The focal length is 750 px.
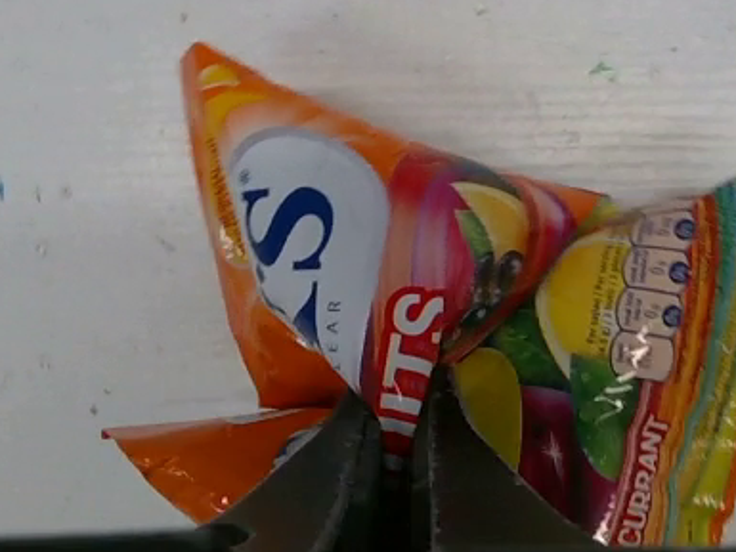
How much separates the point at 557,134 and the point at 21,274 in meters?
0.144

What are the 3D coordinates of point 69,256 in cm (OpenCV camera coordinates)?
(-7.7, -0.5, 20.3)

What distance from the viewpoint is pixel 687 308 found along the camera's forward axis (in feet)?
0.464

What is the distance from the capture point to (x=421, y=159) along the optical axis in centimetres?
13.5

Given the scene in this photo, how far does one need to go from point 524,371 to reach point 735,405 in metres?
0.044

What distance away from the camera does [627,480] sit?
13.9 centimetres

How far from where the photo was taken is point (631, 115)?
0.173 metres

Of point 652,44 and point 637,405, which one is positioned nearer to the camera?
point 637,405

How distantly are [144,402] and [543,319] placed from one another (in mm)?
113

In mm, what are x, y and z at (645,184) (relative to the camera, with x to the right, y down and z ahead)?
(67, -22, 174)

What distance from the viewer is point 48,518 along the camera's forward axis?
0.699 ft

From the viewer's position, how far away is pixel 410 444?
0.103 meters

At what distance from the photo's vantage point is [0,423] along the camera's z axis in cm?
21.2

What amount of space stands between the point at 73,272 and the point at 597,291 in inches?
5.35

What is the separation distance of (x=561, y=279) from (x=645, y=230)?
0.020 m

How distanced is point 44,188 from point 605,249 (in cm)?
14.4

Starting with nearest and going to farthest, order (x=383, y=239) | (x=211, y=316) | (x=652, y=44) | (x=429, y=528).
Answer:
1. (x=429, y=528)
2. (x=383, y=239)
3. (x=652, y=44)
4. (x=211, y=316)

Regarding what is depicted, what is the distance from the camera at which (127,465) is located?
20.7cm

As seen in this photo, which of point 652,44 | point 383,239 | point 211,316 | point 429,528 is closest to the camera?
point 429,528

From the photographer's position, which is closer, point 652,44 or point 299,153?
point 299,153

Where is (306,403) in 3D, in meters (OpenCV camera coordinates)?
(-0.011, 0.024, 0.146)

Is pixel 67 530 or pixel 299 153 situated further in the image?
pixel 67 530

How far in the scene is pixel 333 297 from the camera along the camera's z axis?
12.6 cm
